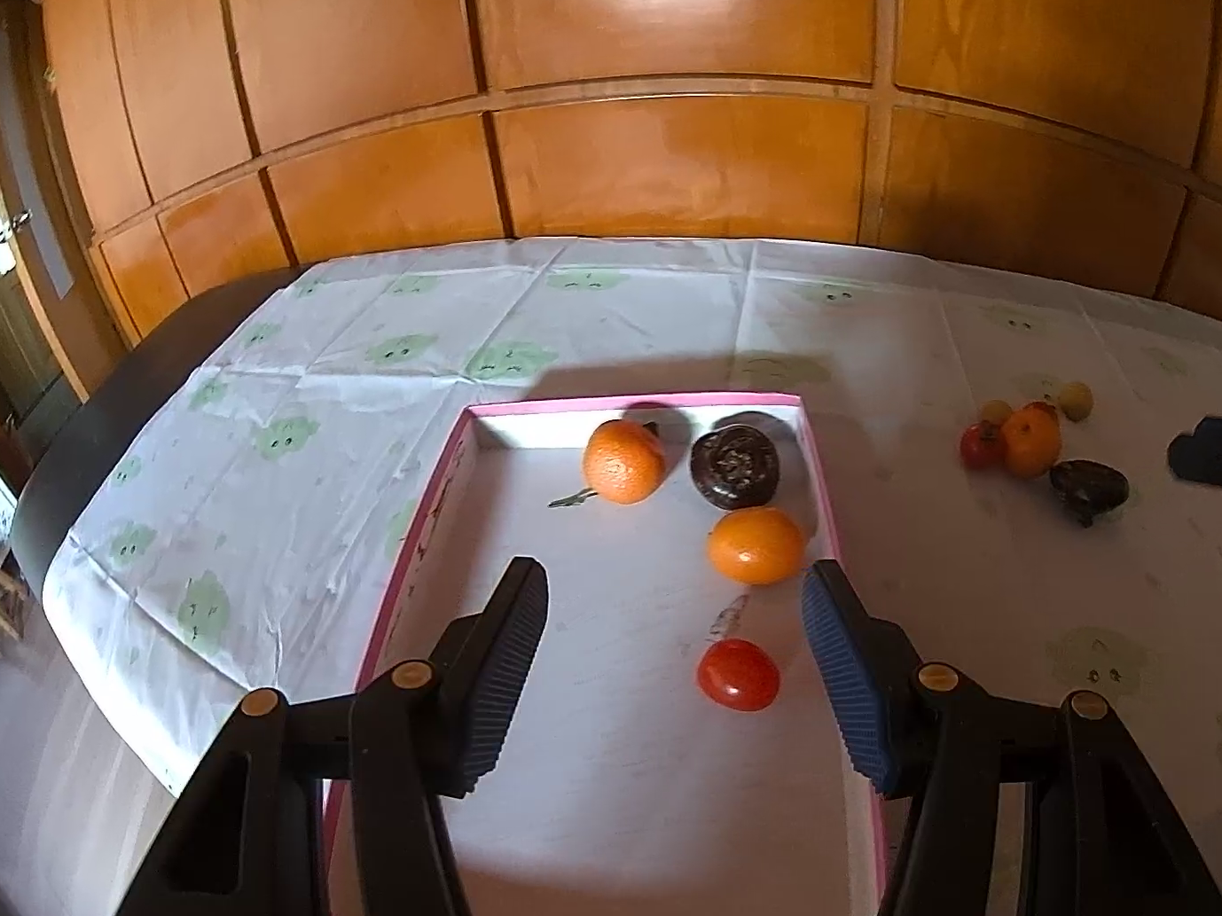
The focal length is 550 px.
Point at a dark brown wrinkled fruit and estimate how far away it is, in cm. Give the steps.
Pixel: (732, 460)
Endpoints: (691, 473), (778, 460)
Apparent size = sqrt((778 - 691)**2 + (473 - 460)**2) = 88 px
Physical size ~ 4.2 cm
Depth = focal length * physical size / apparent size = 550 * 4.2 / 88 = 26.2 cm
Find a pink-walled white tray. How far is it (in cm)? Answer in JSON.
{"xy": [649, 820], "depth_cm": 15.7}
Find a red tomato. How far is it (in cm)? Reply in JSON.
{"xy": [738, 676], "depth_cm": 17.7}
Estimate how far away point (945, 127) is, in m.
0.402
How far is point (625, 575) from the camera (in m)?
0.238
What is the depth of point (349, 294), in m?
0.488
